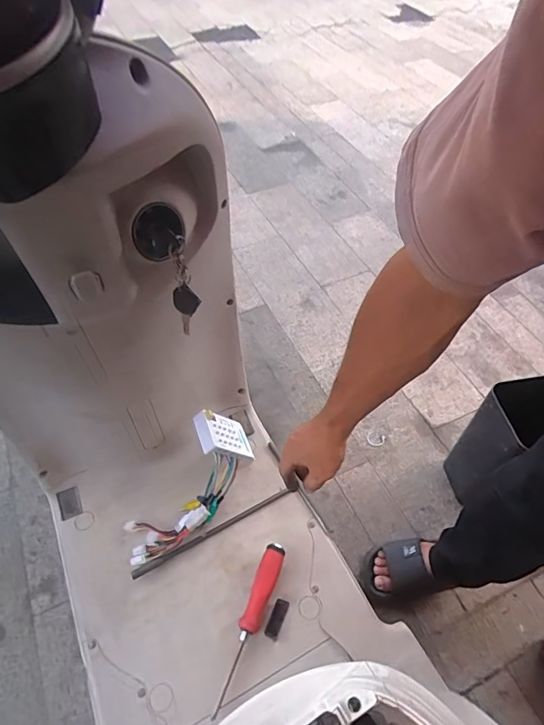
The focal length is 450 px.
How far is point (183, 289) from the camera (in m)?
0.48
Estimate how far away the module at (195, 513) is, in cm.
70.5
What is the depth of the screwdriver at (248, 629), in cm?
60.5
